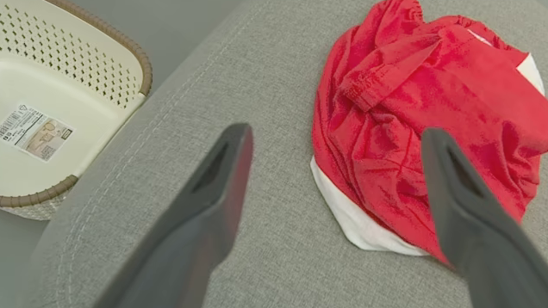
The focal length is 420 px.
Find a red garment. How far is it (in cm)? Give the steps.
Position in the image: (419, 74)
Edges: (330, 54), (534, 193)
Size in the image = √((534 − 330)² + (193 − 54)²) = 247 px
Real size ≈ 17.4 cm
Distance from the camera = focal length × real size ÷ size in the image = 420 × 17.4 ÷ 247 = 29.6 cm
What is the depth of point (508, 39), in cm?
40.2
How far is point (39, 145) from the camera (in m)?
0.57
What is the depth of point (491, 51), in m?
0.30
